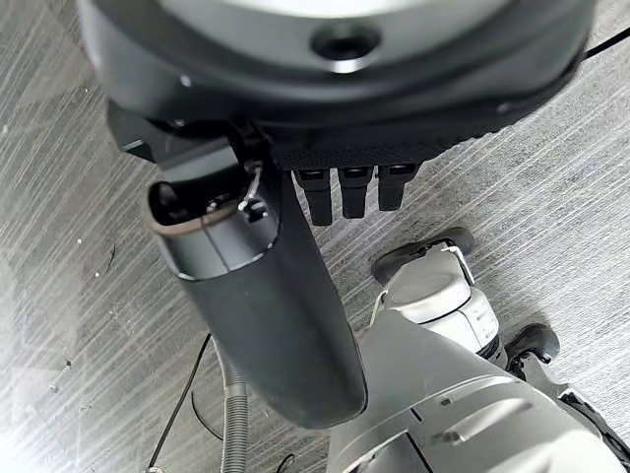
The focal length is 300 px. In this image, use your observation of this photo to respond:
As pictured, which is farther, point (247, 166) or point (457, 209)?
point (457, 209)

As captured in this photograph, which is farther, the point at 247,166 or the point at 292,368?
the point at 292,368

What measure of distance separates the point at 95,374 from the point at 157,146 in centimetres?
110.4

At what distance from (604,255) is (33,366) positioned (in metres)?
1.535

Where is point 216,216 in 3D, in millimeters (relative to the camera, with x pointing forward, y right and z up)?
(65, -22, 7)

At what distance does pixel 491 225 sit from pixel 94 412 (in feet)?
3.952

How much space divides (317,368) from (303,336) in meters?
0.015

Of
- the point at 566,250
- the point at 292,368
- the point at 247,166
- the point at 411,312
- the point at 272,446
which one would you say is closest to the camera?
the point at 247,166

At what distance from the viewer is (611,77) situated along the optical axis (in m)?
0.468

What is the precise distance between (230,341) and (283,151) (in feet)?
0.175

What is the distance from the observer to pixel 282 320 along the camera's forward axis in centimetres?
8.0

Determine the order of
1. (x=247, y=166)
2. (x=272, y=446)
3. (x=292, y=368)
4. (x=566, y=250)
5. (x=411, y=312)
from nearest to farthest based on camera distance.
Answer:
(x=247, y=166) → (x=292, y=368) → (x=411, y=312) → (x=566, y=250) → (x=272, y=446)

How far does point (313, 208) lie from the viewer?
0.162 meters

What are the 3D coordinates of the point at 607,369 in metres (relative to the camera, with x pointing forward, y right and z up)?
(0.535, 0.535, -0.224)

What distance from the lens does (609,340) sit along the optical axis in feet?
1.733

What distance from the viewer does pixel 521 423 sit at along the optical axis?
5.25 inches

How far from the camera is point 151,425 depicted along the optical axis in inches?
33.45

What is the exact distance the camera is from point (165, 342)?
0.790 metres

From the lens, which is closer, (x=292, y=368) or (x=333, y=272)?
(x=292, y=368)

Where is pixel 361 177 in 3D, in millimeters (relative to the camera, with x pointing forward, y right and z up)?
(126, 20, 29)

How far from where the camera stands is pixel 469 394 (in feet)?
0.511

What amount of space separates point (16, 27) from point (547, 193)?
1.341 metres

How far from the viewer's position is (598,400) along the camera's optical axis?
54.5 cm
